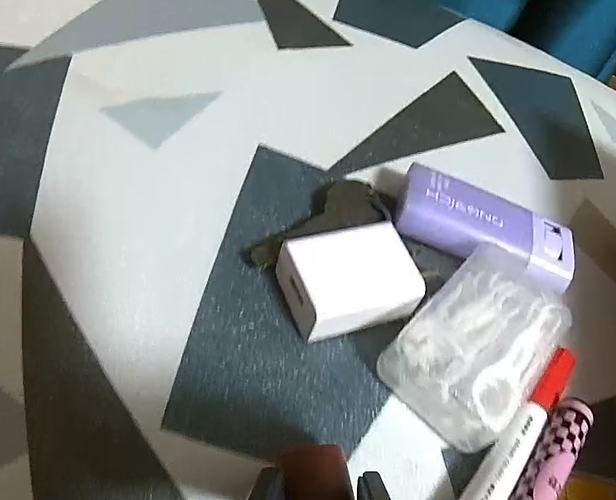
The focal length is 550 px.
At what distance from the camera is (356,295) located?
205 millimetres

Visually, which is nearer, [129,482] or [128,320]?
[129,482]

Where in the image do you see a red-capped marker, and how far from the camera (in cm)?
(520, 437), 19.2 cm

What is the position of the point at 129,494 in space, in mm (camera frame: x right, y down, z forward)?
(-60, 79, 163)

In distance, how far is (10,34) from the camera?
296mm

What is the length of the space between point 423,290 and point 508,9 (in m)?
0.374

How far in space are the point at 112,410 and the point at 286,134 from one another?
0.166 meters

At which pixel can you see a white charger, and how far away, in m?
(354, 282), 0.208 m

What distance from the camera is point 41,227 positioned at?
217mm

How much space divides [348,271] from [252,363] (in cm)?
5.0

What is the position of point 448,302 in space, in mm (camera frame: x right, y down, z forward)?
(55, 20, 211)

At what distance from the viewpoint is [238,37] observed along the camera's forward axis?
0.334 meters

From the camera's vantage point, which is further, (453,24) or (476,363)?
(453,24)

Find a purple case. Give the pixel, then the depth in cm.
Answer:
[483,223], 24.7 cm

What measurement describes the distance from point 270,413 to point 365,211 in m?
0.105

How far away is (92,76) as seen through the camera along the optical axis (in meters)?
0.283

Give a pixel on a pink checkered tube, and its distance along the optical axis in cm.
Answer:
(550, 459), 18.7 cm

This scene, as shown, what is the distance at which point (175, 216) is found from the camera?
237 millimetres

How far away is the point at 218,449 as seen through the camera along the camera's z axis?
180 millimetres

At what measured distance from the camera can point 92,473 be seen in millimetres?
164

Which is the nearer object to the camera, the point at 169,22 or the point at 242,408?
the point at 242,408
